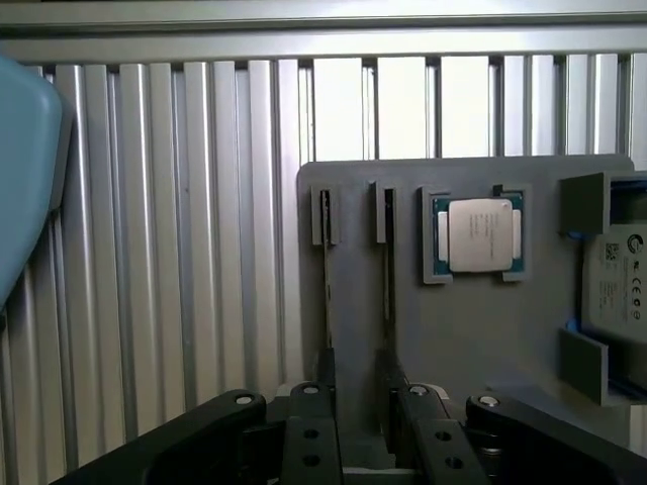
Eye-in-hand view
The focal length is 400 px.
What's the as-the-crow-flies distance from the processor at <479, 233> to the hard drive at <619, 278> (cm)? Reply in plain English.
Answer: Between the processor at <479, 233> and the hard drive at <619, 278>, the distance is 7.4 cm.
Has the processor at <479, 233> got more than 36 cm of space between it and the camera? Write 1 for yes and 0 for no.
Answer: 0
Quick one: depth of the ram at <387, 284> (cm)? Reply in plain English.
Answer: The ram at <387, 284> has a depth from the camera of 23.8 cm.
